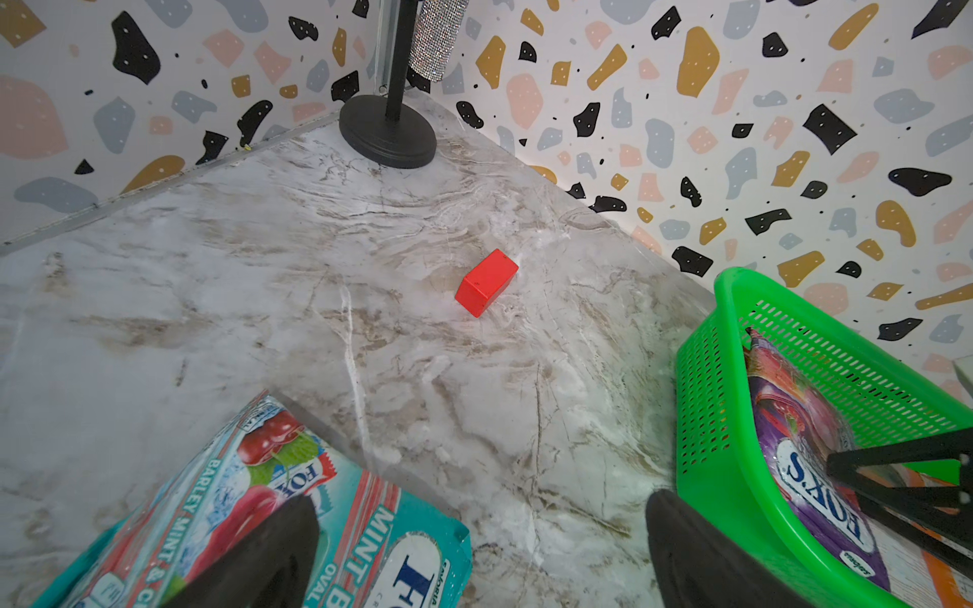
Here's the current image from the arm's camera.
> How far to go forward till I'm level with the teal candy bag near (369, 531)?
4.7 centimeters
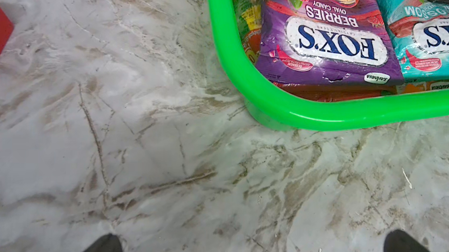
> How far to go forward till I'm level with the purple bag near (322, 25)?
15.2 centimeters
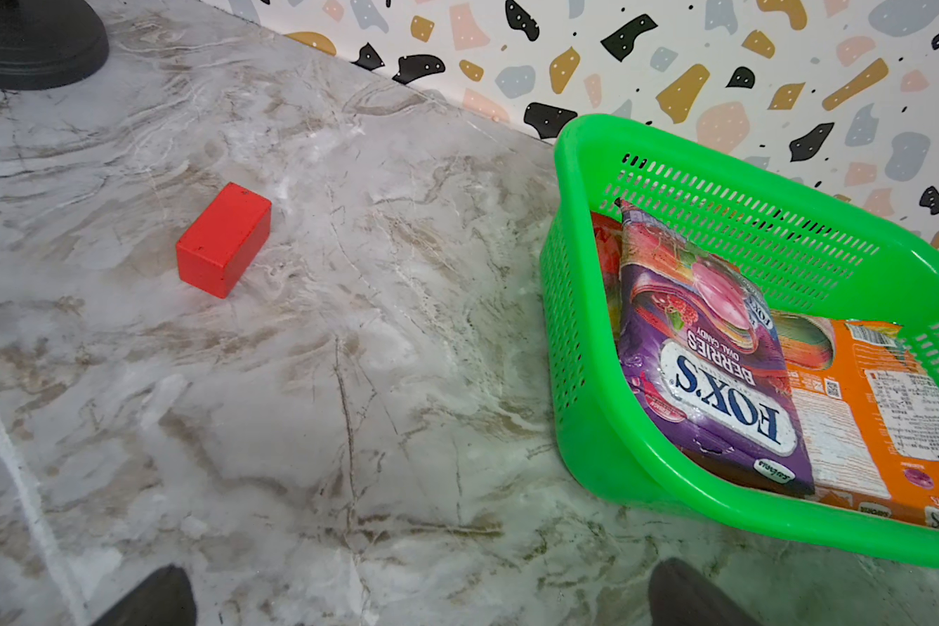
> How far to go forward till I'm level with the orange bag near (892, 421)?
18.1 centimeters
